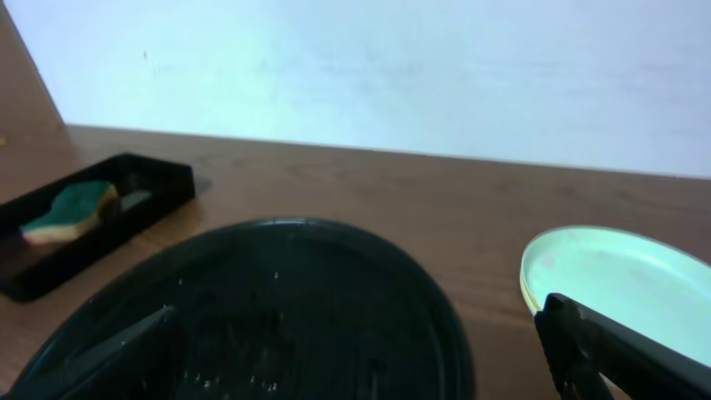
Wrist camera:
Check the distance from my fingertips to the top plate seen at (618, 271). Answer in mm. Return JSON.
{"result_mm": 375}
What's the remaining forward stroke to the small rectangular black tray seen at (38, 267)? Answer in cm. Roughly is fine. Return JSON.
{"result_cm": 24}
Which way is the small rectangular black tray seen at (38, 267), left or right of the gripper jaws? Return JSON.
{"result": "left"}
